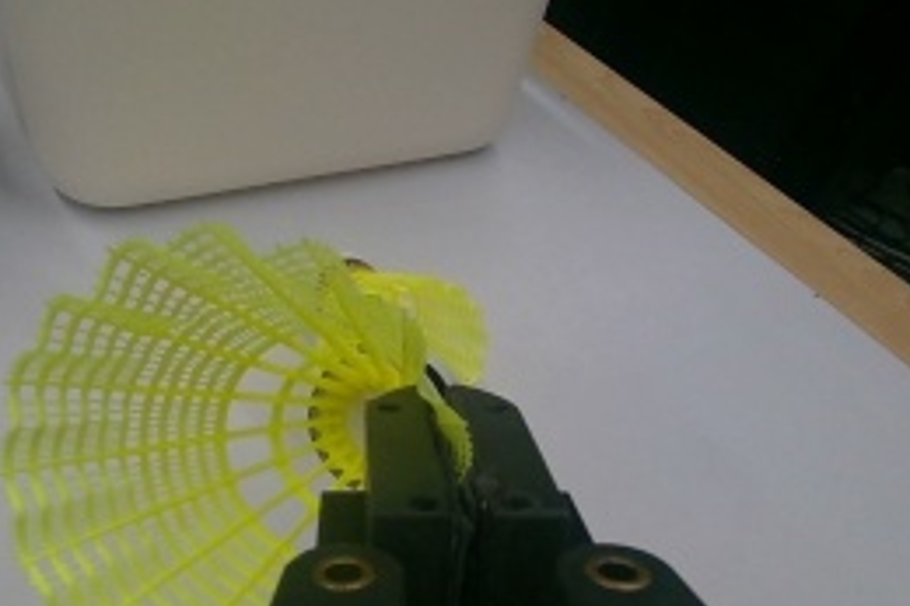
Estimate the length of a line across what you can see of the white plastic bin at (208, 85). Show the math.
Real span: about 23.1 cm
Edges: (15, 92), (512, 92)
Span in the image = 512 - 15 = 497 px
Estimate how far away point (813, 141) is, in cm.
133.9
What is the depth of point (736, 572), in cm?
25.9
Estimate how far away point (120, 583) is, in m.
0.165
